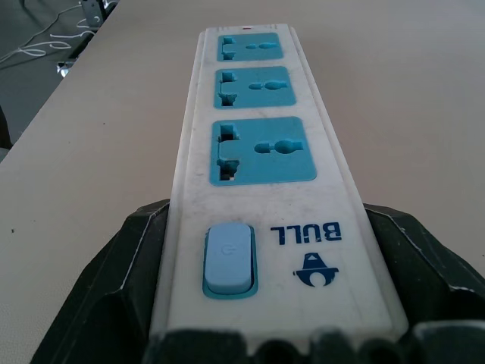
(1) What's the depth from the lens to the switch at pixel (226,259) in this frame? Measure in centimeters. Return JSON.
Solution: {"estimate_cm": 7.1}
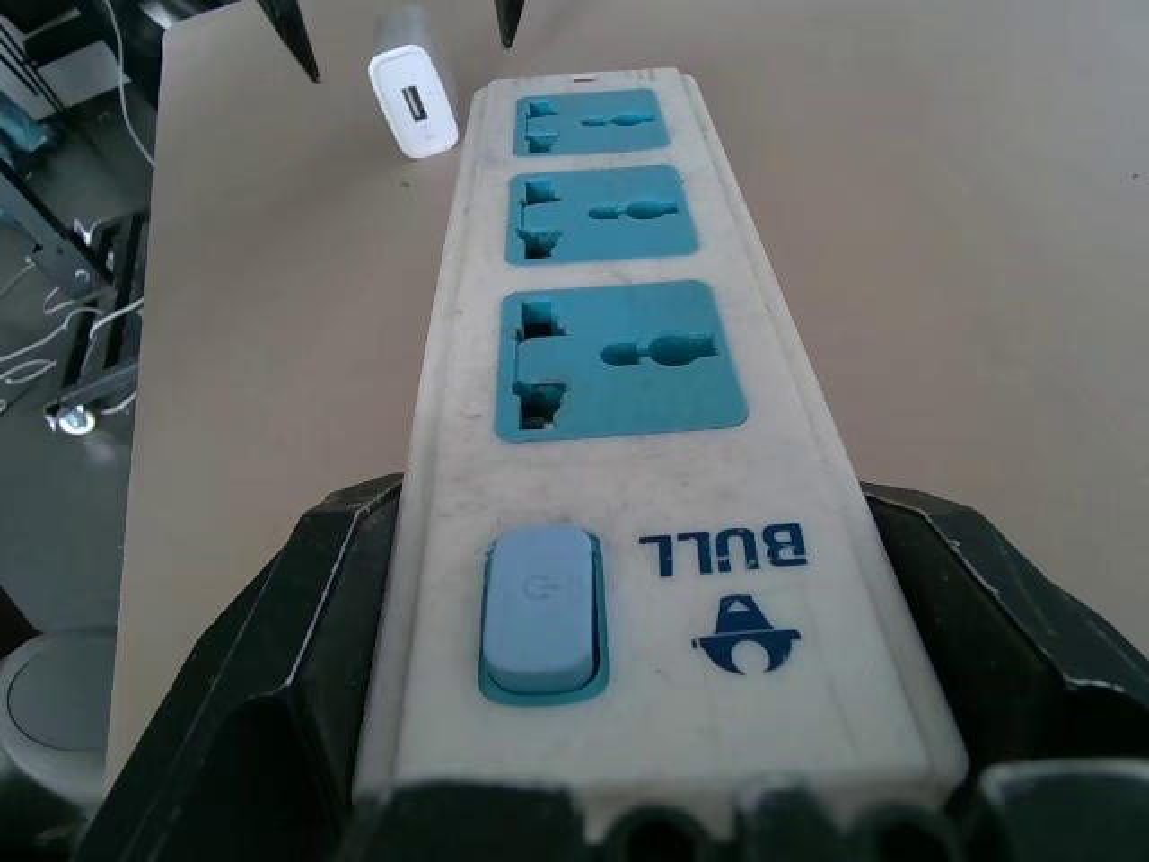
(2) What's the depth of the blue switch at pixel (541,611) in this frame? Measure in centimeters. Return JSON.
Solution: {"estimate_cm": 6.8}
